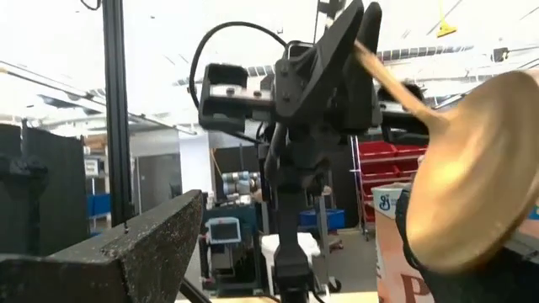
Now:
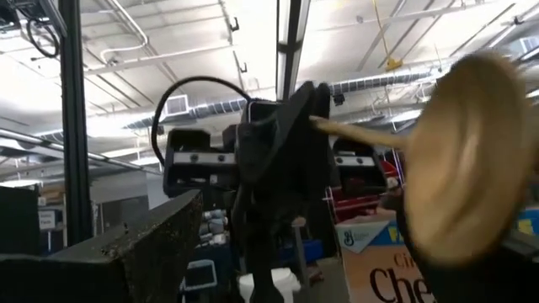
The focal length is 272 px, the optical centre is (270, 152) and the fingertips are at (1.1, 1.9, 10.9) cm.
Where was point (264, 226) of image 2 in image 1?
[297, 175]
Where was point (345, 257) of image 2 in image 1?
[379, 221]
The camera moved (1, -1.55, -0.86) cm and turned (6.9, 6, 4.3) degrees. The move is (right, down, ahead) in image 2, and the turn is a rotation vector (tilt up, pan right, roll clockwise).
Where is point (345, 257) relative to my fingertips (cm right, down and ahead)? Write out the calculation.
Same point in image 1: (379, 221)
Lens distortion: small
Without the rotation = (379, 221) rotated by (-6.9, -6, -4.3) degrees = (356, 246)
Disparity in x = 356 - 345 = 11 px
Pixels from centre = 356 - 270 = 86 px
Depth = (focal length × move right - pixels from centre × move ahead) / disparity = (272 × 1 - 86 × (-0.86)) / 11 = (272 - (-73.96)) / 11 = 345.96 / 11 = 31.5 cm
Right of the camera = (x - centre x) × depth / focal length = (345 - 270) × 31.5 / 272 = 8.7 cm
Down from the camera = (y - centre y) × depth / focal length = (257 - 152) × 31.5 / 272 = 12.2 cm
From the fingertips = (right, down, depth) - fingertips = (8.7, 12.2, 31.5) - (1.1, 1.9, 10.9) = (7.6, 10.3, 20.6) cm
Between the fingers? no
